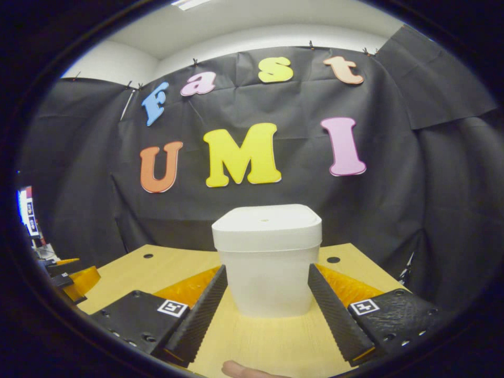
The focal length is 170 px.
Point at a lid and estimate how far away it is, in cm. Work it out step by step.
Position in the image: (255, 229)
Edge pixels: (212, 231), (321, 225)
Span in pixels = √((321 − 212)² + (231 − 225)²) = 109 px
Actual span ≈ 18.7 cm
Distance = focal length × actual span ÷ span in pixels = 170 × 18.7 ÷ 109 = 29.2 cm
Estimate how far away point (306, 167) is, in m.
0.700
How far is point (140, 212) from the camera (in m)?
0.774
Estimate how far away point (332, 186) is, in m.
0.683
